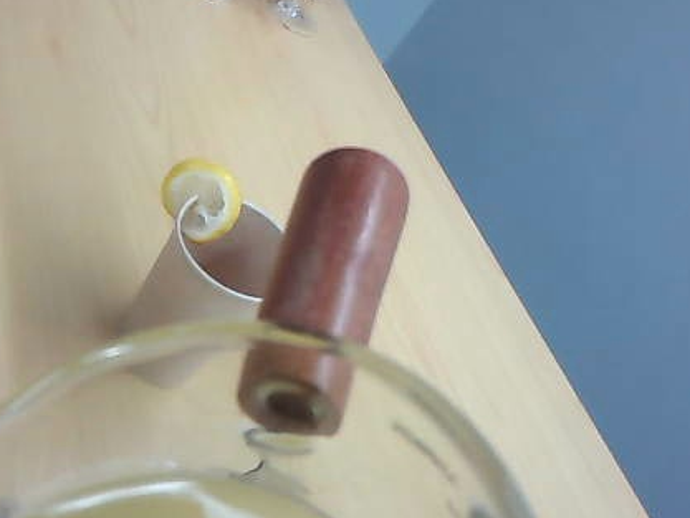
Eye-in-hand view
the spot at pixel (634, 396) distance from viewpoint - 1.81 m.
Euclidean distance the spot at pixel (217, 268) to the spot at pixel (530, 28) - 2.03 m.
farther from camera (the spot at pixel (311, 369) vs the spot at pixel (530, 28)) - The spot at pixel (530, 28).
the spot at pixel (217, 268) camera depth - 0.44 m.
